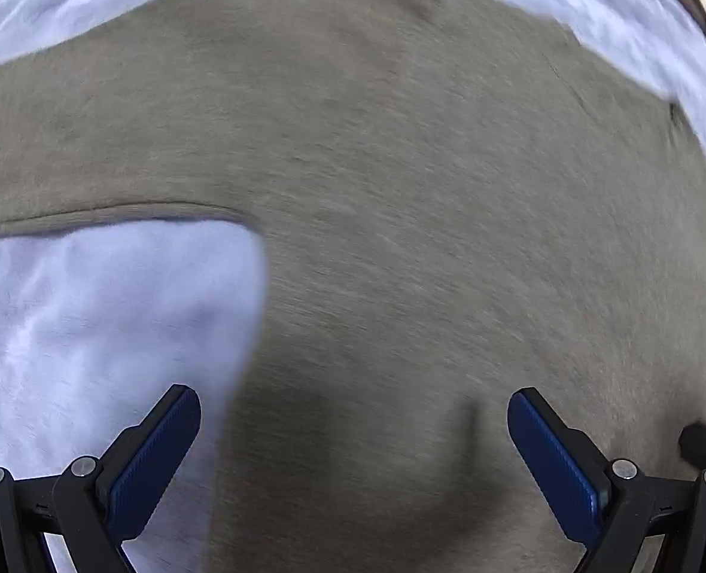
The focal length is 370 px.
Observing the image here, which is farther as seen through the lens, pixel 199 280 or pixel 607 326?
pixel 607 326

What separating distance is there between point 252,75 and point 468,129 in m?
0.104

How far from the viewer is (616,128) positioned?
17.6 cm

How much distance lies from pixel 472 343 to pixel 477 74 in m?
0.139

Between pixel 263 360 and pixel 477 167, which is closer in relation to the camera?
pixel 263 360

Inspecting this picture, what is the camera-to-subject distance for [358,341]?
5.27 inches

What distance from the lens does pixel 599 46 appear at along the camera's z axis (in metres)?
0.187

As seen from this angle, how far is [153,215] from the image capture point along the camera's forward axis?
0.422 feet

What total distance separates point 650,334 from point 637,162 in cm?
10.7

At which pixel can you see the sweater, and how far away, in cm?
(408, 233), 14.5 cm

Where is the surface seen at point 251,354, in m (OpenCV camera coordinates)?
(-0.036, 0.024, 0.127)

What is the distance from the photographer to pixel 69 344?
114mm

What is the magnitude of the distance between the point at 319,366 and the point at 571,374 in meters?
0.110

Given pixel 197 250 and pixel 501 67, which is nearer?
pixel 197 250

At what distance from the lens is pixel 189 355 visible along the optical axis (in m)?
0.123

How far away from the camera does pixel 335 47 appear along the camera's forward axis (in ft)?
0.507

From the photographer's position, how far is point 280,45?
0.149 meters

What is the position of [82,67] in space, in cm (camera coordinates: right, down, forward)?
(-14.8, -11.9, 13.6)
